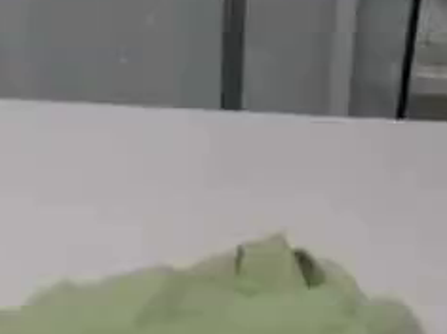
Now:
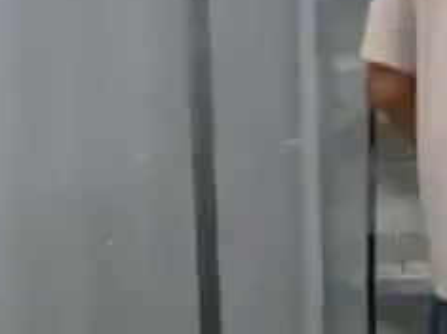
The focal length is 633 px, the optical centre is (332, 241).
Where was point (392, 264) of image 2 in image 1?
[430, 67]
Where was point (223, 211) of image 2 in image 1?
[252, 1]
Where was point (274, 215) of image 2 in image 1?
[306, 13]
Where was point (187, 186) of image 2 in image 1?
out of view
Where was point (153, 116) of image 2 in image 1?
out of view
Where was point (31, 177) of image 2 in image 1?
out of view
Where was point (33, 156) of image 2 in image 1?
out of view
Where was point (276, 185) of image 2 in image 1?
out of view
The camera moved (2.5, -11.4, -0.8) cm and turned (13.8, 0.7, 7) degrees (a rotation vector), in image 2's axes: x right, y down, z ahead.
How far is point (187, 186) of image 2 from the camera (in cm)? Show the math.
In image 1: out of view, so can't triangulate
Depth by eye ≈ 185.1 cm
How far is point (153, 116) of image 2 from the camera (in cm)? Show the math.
In image 1: out of view, so can't triangulate
Depth by eye ≈ 180.1 cm
